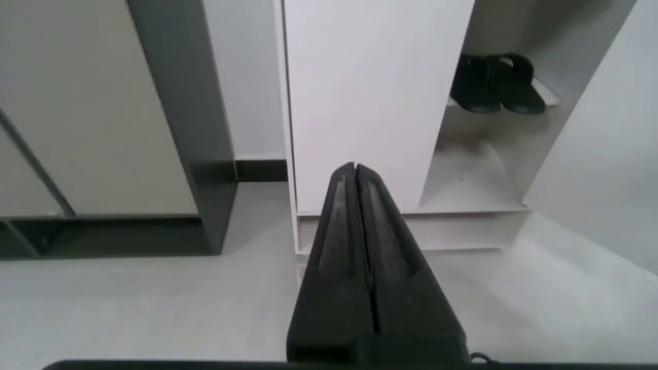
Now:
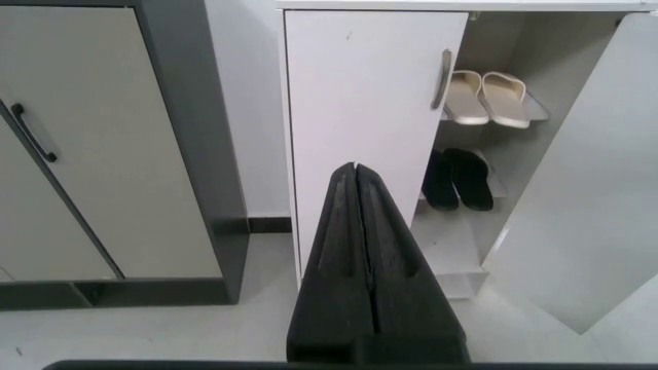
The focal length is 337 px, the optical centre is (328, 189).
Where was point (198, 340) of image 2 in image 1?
[170, 296]
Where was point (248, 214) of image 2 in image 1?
[235, 156]
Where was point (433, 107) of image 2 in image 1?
out of view
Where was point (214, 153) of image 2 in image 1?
[185, 46]
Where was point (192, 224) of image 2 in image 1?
[154, 130]
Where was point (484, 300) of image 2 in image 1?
[520, 251]
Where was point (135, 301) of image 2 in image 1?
[95, 252]
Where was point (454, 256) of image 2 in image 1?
[486, 193]
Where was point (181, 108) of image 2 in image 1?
out of view
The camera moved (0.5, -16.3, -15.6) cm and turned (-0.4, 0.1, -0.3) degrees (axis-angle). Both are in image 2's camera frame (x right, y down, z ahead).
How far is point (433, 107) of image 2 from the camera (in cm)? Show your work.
Same point in image 1: out of view, so can't triangulate
Depth: about 50.9 cm
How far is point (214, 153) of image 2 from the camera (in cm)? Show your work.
Same point in image 1: (185, 46)
Lens distortion: small
Corrected for the turn = (185, 46) rotated by (0.4, -0.1, 0.3) degrees = (185, 42)
Parallax in y = 42 - 153 = -111 px
Pixels from centre = 42 - 189 = -147 px
Depth = (focal length * move down - pixels from centre * move ahead) / parallax = (337 * (-16.3) - (-147) * (-15.6)) / (-111) = (-5493.1 - 2293.2) / (-111) = -7786.3 / (-111) = 70.1 cm
